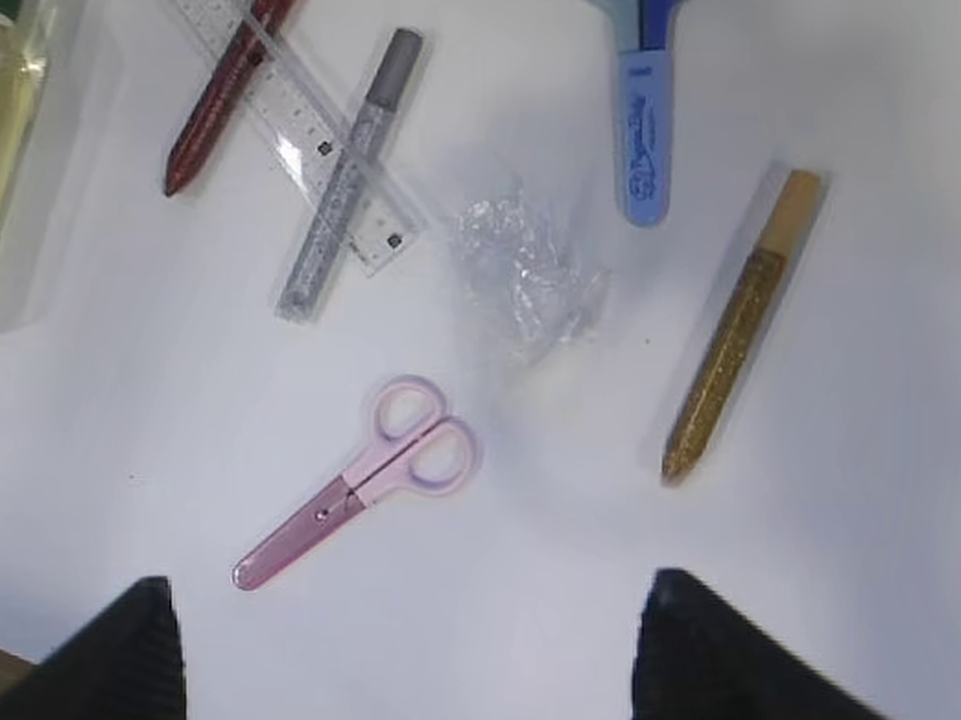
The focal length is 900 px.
For someone facing the lens head-on, which arm, right or left, could reach the ruler at [307, 133] without crossing their body?
=> Right
As a diptych made by cutting this image in two, which panel shows the ruler at [307, 133], right or left?
=> Left
